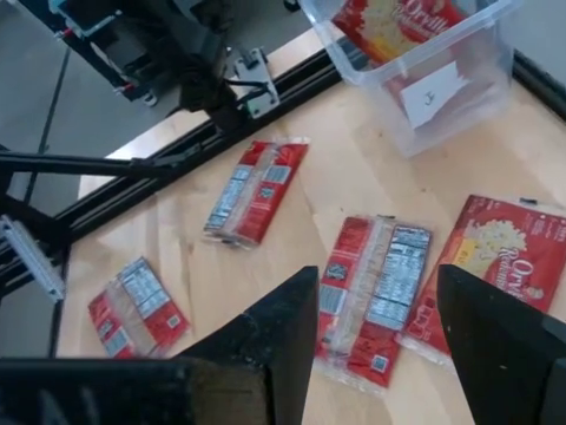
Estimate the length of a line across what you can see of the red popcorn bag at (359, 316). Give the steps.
Physical size ≈ 17.2 cm
Edges: (340, 380), (389, 219)
Apparent size = √((389 − 340)² + (380 − 219)²) = 168 px
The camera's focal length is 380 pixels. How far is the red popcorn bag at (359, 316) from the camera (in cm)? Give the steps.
Distance = focal length × physical size / apparent size = 380 × 17.2 / 168 = 38.9 cm
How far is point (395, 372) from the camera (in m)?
0.349
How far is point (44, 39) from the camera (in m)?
4.237
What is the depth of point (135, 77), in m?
2.520
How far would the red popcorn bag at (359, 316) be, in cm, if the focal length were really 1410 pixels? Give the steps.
Distance = focal length × physical size / apparent size = 1410 × 17.2 / 168 = 144.4 cm
